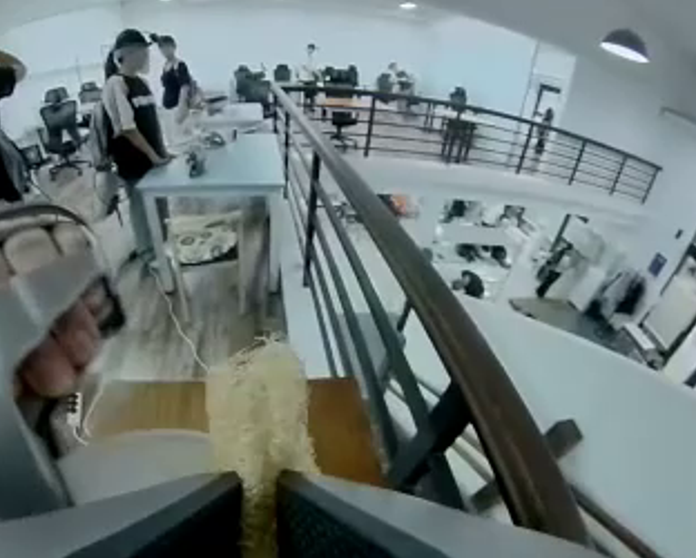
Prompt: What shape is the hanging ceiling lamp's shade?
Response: dome

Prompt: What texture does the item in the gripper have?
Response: fibrous

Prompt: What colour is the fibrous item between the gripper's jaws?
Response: pale yellow

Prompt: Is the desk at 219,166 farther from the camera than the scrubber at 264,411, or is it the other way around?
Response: Between the desk at 219,166 and the scrubber at 264,411, the more distant from the lens is the desk.

